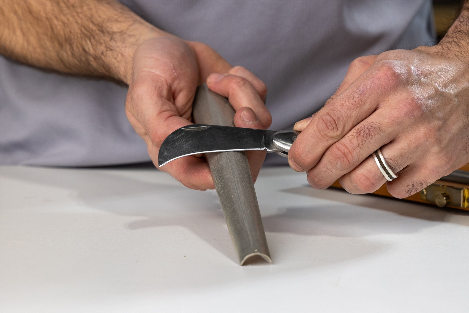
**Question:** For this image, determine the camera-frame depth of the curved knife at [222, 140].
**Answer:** 0.358 m

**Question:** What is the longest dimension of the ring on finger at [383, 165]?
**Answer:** 0.021 m

